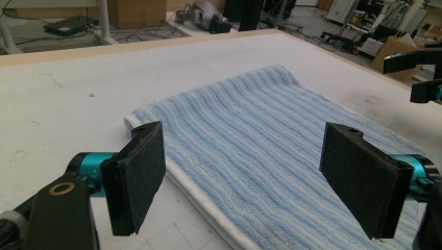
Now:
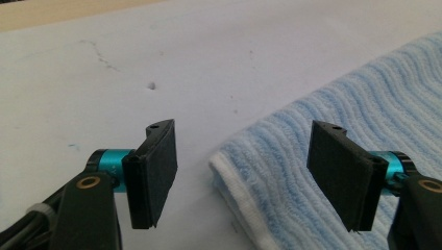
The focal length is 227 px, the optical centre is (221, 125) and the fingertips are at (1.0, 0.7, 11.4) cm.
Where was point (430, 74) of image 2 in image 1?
[263, 84]
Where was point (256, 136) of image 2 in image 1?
[154, 107]
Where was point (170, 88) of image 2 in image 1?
[104, 95]
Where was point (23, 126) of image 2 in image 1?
out of view
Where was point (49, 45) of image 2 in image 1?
[16, 76]
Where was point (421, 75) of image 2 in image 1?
[257, 84]
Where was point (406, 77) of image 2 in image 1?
[247, 85]
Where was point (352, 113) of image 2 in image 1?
[212, 99]
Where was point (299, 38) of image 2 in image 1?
[192, 72]
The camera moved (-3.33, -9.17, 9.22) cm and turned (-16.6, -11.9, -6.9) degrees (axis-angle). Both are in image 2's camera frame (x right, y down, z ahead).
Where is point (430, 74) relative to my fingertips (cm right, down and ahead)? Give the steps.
In image 1: (263, 84)
Lens distortion: small
Without the rotation = (263, 84) rotated by (16.6, 11.9, 6.9) degrees = (332, 14)
Shift in x = 332 - 430 = -98 px
Pixels from centre = 332 - 221 = 111 px
Depth = (focal length · move right - pixels from centre · move ahead) / shift = (227 · (-3.33) - 111 · 9.22) / (-98) = (-755.91 - 1023.42) / (-98) = -1779.33 / (-98) = 18.2 cm
Right of the camera = (x - centre x) · depth / focal length = (430 - 221) · 18.2 / 227 = 16.8 cm
Down from the camera = (y - centre y) · depth / focal length = (74 - 125) · 18.2 / 227 = -4.1 cm
Offset = (right, down, depth) - fingertips = (16.8, -4.1, 18.2) - (1.0, 0.7, 11.4) = (15.8, -4.8, 6.8) cm
If I closed now, would that point be between the fingertips? no
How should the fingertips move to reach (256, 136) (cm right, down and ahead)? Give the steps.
In image 1: (154, 107)
Lens distortion: small
Without the rotation = (154, 107) rotated by (16.6, 11.9, 6.9) degrees = (207, 34)
Shift in y = 34 - 136 = -102 px
Pixels from centre = 34 - 125 = -91 px
Depth = (focal length · move down - pixels from centre · move ahead) / shift = (227 · (-9.17) - (-91) · 9.22) / (-102) = (-2081.59 - (-839.02)) / (-102) = -1242.57 / (-102) = 12.2 cm
Right of the camera = (x - centre x) · depth / focal length = (256 - 221) · 12.2 / 227 = 1.9 cm
Down from the camera = (y - centre y) · depth / focal length = (136 - 125) · 12.2 / 227 = 0.6 cm
Offset = (right, down, depth) - fingertips = (1.9, 0.6, 12.2) - (1.0, 0.7, 11.4) = (0.9, -0.1, 0.8) cm
If I closed now, would that point be between the fingertips? maybe
